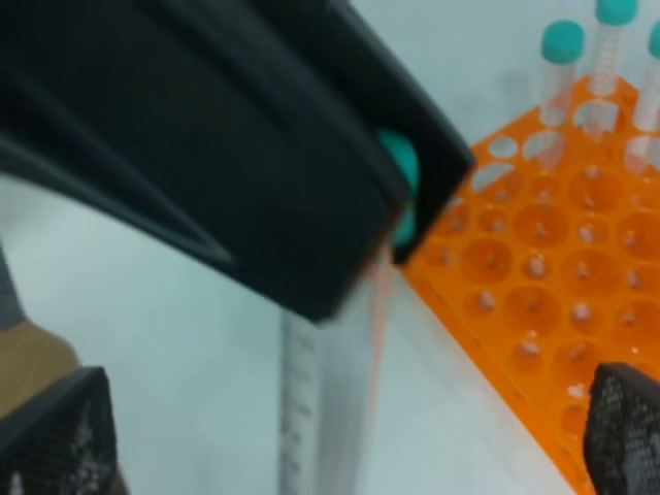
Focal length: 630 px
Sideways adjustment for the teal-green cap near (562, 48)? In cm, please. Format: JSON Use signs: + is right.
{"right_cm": 12.4}

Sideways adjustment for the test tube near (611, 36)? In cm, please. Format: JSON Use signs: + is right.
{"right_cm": 16.0}

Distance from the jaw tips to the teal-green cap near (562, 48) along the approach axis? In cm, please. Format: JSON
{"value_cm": 23.9}

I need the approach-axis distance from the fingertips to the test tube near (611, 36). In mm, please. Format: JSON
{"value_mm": 265}

